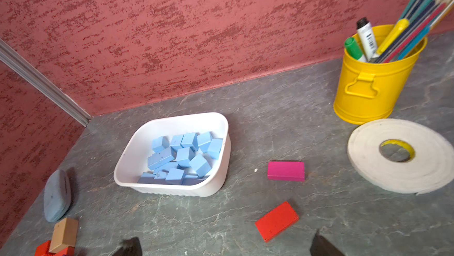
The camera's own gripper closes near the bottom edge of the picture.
Need the left-right offset of the magenta brick @ (283, 170) wrt the fingertips.
Right 10.1 cm.
Need the left-right offset of the white plastic tub @ (198, 123) wrt the fingertips.
Left 6.0 cm.
Need the left-right offset of the plain wooden block @ (63, 239) wrt the fingertips.
Left 33.2 cm.
Need the left-right offset of the blue block @ (165, 156) wrt the fingertips.
Left 13.4 cm.
How far ahead of your fingertips is the magenta brick @ (283, 170), counting only the way the gripper faces?
19.5 cm.
How far ahead along the tool axis is the blue block @ (165, 156) from the TCP?
28.2 cm.
